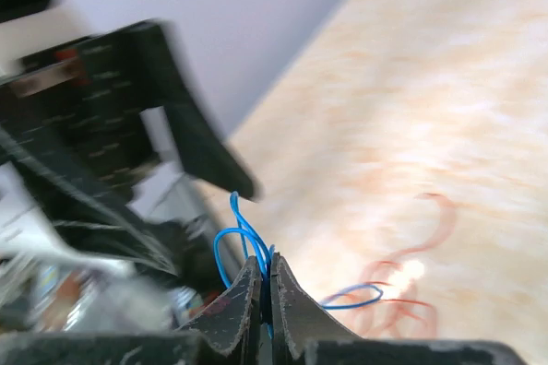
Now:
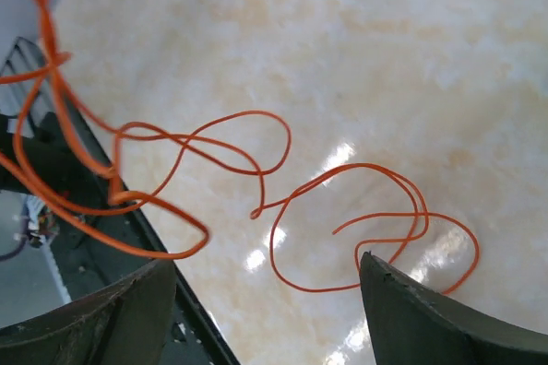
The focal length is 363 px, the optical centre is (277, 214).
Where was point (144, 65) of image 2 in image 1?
[284, 208]
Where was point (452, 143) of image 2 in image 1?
[519, 288]
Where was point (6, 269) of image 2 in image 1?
hidden
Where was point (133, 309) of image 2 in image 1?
on the gripper
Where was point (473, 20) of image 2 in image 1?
[528, 210]
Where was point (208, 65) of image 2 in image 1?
[336, 215]
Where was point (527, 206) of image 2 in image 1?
out of view
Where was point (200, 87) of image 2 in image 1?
[329, 228]
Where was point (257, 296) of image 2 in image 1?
out of view
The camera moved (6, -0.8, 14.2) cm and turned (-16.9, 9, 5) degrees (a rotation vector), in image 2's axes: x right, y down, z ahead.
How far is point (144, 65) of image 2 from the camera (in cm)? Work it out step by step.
Same point in image 1: (284, 208)
Lens distortion: small
With the camera's turn undone = (284, 208) rotated by (16.9, -9, -5) degrees = (220, 98)
Disparity in x = 220 - 144 = 76 px
Pixels from centre = 220 - 277 = -57 px
Depth = (focal length × move right - pixels from centre × move ahead) / disparity = (363 × 6 - (-57) × 14.2) / 76 = (2178 - (-809.4)) / 76 = 2987.4 / 76 = 39.3 cm
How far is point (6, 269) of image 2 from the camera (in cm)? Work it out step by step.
Same point in image 1: hidden, so can't triangulate
Depth by eye ≈ 47.2 cm
